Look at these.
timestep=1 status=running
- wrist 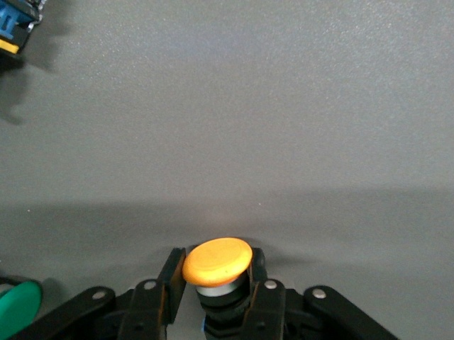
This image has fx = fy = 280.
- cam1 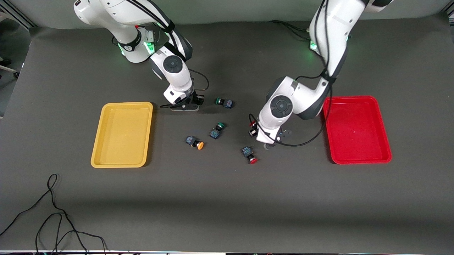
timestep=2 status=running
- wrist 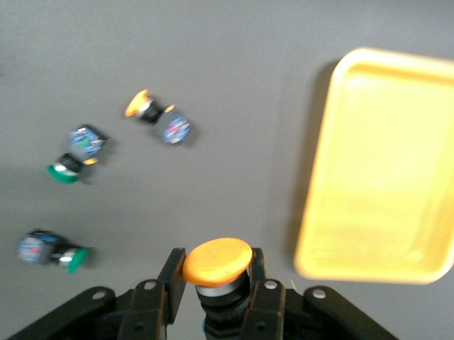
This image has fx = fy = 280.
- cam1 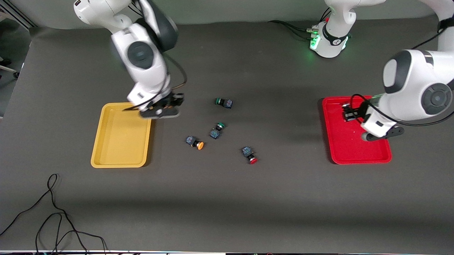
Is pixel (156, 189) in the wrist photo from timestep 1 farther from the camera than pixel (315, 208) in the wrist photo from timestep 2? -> no
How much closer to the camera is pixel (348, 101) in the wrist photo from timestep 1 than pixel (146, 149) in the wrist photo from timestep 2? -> 23 centimetres
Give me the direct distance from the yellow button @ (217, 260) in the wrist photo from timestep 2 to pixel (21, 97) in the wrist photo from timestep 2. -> 37 centimetres
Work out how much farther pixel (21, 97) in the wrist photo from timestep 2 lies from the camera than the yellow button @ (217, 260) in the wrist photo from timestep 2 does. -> 21 centimetres
